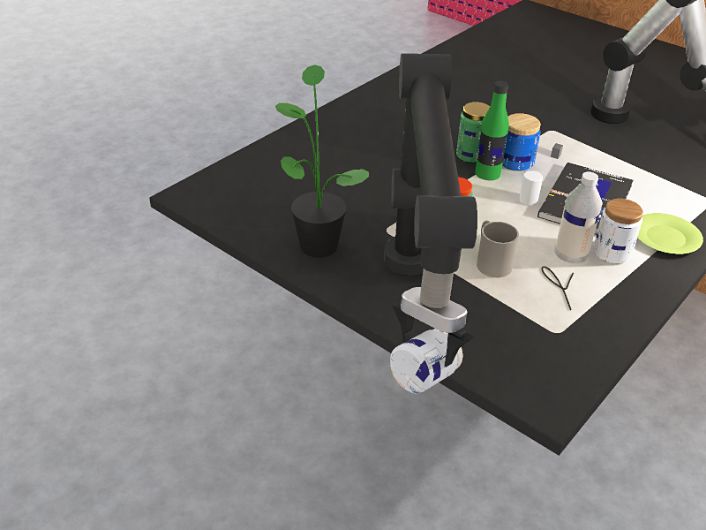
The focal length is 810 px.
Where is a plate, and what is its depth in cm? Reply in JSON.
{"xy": [669, 233], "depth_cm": 173.6}
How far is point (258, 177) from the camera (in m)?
1.873
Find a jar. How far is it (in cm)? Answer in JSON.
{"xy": [470, 131], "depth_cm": 188.6}
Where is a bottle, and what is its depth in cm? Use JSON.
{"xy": [579, 221], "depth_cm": 159.1}
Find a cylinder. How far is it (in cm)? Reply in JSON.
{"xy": [530, 187], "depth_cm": 178.0}
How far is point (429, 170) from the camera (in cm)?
120.6
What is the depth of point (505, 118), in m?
1.798
